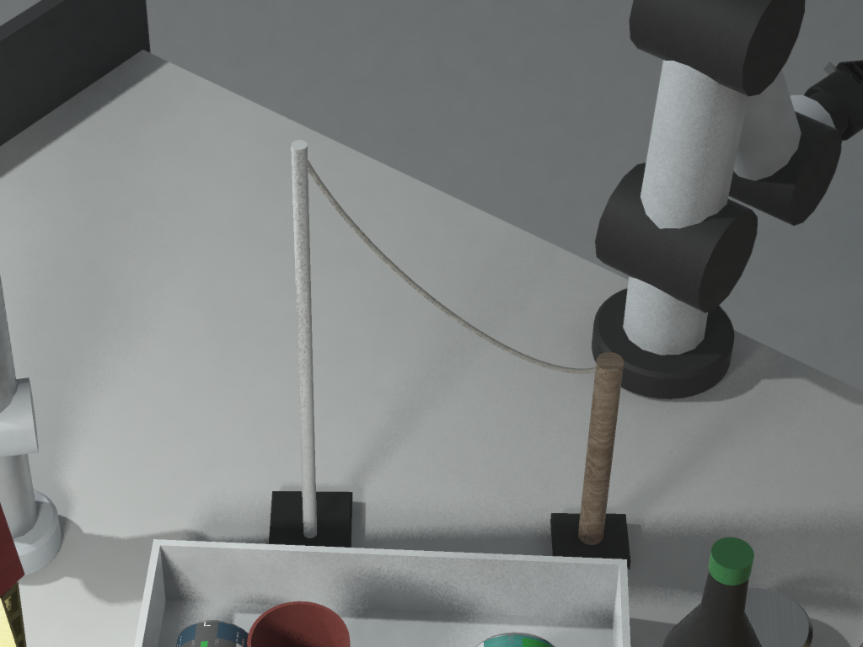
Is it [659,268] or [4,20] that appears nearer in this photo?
[659,268]

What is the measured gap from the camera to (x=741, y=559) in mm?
1426

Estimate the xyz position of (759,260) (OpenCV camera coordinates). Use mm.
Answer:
(549, -105, 3418)

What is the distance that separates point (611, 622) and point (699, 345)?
334mm

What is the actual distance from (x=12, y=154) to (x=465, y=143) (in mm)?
1507

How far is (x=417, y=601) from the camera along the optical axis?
5.770 feet

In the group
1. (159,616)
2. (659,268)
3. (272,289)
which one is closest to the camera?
(159,616)

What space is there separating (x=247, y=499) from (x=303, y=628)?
0.781ft

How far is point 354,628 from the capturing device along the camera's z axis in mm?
1752

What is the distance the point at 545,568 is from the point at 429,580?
0.329 ft

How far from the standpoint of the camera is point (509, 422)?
194.3 centimetres

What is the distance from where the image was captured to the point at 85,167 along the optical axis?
221.5 cm

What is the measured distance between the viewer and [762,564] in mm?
1819

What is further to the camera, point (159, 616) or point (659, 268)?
point (659, 268)

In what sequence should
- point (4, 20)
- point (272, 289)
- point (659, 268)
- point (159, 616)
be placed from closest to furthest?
point (159, 616)
point (659, 268)
point (272, 289)
point (4, 20)

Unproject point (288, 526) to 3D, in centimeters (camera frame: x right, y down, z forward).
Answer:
(-12.7, 18.1, 182.0)

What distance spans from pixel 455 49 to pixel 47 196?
5.825 feet

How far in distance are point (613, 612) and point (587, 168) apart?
1910 millimetres

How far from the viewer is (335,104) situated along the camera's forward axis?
3713 mm

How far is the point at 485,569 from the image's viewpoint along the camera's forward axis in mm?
1727

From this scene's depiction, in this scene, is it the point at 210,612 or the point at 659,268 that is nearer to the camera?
the point at 210,612

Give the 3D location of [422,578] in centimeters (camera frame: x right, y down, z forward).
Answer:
(-0.8, 21.7, 173.8)

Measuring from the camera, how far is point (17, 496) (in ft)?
5.727
